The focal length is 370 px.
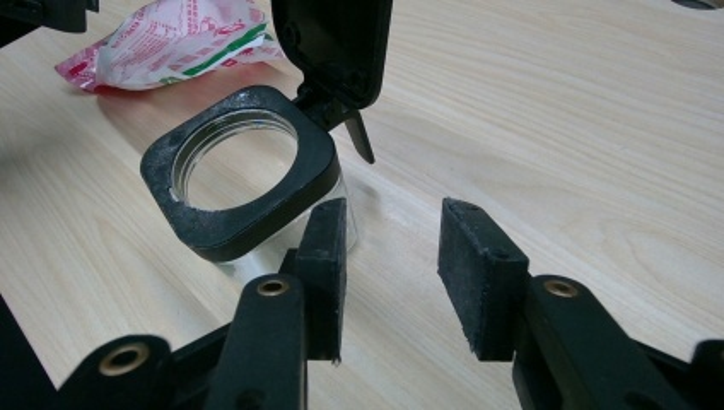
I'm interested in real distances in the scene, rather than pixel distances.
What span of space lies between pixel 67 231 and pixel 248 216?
0.196m

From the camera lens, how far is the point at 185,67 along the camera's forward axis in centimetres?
24.0

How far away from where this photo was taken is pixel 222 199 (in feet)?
0.826

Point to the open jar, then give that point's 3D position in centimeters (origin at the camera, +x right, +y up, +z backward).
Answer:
(243,175), at (-8.3, 2.1, -26.1)

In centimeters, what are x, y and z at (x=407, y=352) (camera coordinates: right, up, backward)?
(2.3, -7.4, -18.5)

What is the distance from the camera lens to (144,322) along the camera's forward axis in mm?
211

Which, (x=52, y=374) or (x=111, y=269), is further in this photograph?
(x=111, y=269)

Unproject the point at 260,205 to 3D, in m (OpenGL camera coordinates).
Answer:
(-0.039, 0.000, -0.144)

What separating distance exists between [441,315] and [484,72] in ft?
0.637

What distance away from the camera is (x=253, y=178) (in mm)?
258

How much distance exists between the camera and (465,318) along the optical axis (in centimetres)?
8.5

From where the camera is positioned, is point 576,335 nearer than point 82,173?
Yes

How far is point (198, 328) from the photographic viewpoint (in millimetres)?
204

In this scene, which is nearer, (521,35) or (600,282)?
(600,282)

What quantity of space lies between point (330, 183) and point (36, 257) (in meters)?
0.226

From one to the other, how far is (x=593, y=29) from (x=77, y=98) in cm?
45.2

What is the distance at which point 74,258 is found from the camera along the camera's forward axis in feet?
0.789

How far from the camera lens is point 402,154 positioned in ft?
0.833
